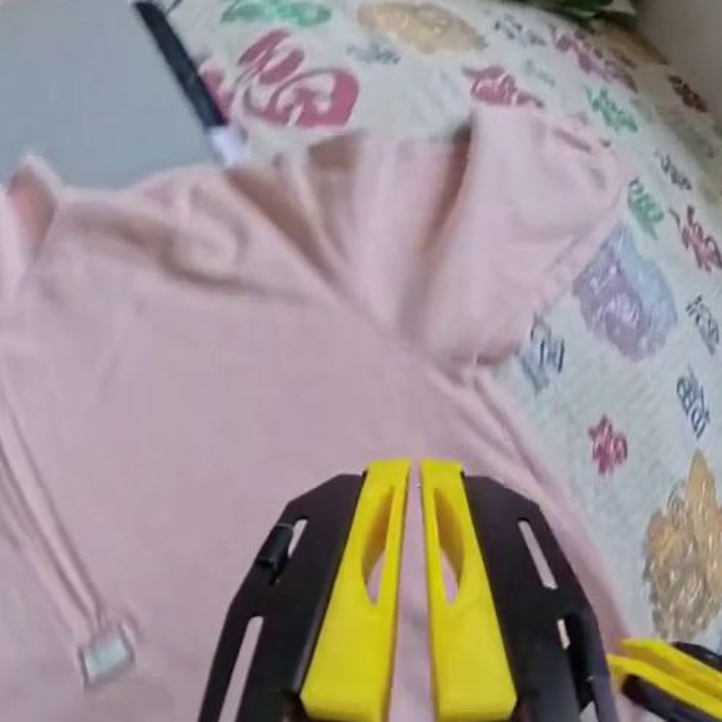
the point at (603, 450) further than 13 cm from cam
Yes
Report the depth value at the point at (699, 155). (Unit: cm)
About 53.2 cm.
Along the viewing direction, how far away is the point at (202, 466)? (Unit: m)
Somewhere near 0.216 m.
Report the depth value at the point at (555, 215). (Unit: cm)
Its depth is about 34.7 cm.
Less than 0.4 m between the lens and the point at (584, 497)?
Yes
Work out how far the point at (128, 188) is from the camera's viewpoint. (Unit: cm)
Estimated at 25.7 cm.
